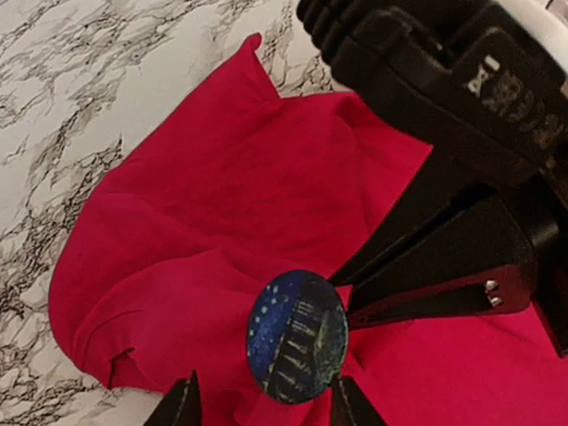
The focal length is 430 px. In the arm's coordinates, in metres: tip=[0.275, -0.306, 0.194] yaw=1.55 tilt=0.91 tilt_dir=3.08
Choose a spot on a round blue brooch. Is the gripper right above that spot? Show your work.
Round blue brooch: at (297, 337)
Where the gripper would land: (260, 393)
Error right in the picture ≈ 0.012 m
Error up in the picture ≈ 0.017 m
Picture right, in the arm's axes = (cos(yaw), sin(yaw)) = (cos(1.55), sin(1.55)) = (0.021, 1.000)
Picture up, in the arm's axes = (-sin(yaw), cos(yaw)) = (-1.000, 0.021)
Move = error right × picture right + error up × picture up = 0.012 × (0.021, 1.000) + 0.017 × (-1.000, 0.021) = (-0.017, 0.012) m
New position = tip + move = (0.275, -0.306) + (-0.017, 0.012) = (0.258, -0.294) m
Length of the move = √((-0.017)² + 0.012²) = 0.021 m
Lined up (within 0.02 m)? 0.021 ≥ 0.02, so no
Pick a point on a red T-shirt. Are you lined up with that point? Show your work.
Red T-shirt: at (215, 204)
Where the gripper would land: (260, 393)
Error right in the picture ≈ -0.027 m
Error up in the picture ≈ 0.129 m
Picture right, in the arm's axes = (cos(yaw), sin(yaw)) = (cos(1.55), sin(1.55)) = (0.021, 1.000)
Picture up, in the arm's axes = (-sin(yaw), cos(yaw)) = (-1.000, 0.021)
Move = error right × picture right + error up × picture up = -0.027 × (0.021, 1.000) + 0.129 × (-1.000, 0.021) = (-0.130, -0.024) m
New position = tip + move = (0.275, -0.306) + (-0.130, -0.024) = (0.145, -0.330) m
Length of the move = √((-0.130)² + (-0.024)²) = 0.132 m
Lined up (within 0.02 m)? 0.132 ≥ 0.02, so no
